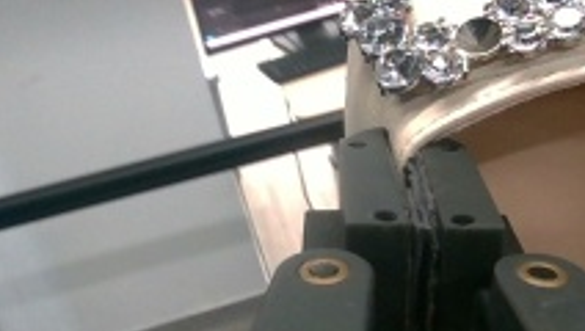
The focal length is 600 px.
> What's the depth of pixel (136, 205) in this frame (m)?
1.53
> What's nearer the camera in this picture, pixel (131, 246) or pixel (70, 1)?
pixel (70, 1)
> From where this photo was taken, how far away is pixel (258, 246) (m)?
1.66
